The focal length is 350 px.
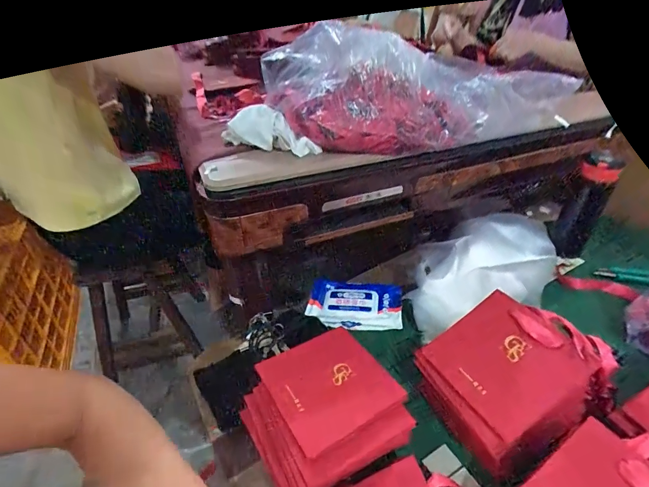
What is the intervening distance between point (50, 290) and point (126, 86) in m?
0.683

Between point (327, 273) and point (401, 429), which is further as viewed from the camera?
point (327, 273)

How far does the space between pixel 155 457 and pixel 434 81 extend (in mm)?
653

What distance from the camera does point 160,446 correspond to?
306mm

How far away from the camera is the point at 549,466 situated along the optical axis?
333mm

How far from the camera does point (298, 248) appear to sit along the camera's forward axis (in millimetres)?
603

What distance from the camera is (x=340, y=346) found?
47.3 cm

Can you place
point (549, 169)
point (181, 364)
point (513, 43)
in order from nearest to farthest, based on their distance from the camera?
point (549, 169)
point (513, 43)
point (181, 364)

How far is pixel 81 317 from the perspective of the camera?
3.532 feet

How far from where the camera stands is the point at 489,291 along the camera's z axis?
1.595ft

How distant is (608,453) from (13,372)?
1.691 feet

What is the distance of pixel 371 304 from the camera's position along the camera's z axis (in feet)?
1.981

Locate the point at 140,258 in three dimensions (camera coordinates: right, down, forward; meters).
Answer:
(-0.536, 0.043, 1.019)

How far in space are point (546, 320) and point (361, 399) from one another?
0.246 meters

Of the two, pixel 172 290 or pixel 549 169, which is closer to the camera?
pixel 549 169

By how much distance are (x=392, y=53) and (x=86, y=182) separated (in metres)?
0.705

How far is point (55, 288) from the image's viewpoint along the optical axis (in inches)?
40.34

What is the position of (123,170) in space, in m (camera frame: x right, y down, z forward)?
(-0.469, -0.172, 0.817)

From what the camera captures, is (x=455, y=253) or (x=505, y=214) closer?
(x=455, y=253)

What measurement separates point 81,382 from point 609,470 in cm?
49.0

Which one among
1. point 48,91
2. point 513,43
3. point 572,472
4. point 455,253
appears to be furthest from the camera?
point 513,43

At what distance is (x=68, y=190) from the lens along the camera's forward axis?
31.14 inches

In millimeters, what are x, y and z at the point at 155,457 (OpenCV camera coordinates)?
(-145, 184, 300)
